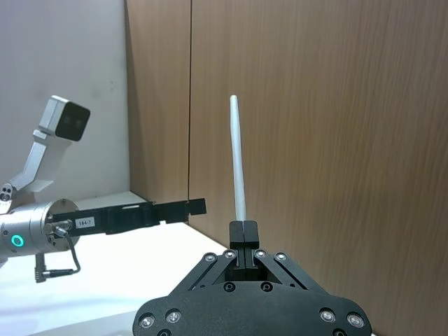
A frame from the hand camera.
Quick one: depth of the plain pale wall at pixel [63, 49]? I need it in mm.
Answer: ~784 mm
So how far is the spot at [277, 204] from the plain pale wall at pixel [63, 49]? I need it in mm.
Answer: ~744 mm
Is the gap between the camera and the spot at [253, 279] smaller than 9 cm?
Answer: nope
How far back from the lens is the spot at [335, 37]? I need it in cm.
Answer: ~40.5 cm
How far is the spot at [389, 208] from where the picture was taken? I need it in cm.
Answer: ~38.2 cm
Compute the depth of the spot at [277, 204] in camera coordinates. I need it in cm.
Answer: ~52.4 cm
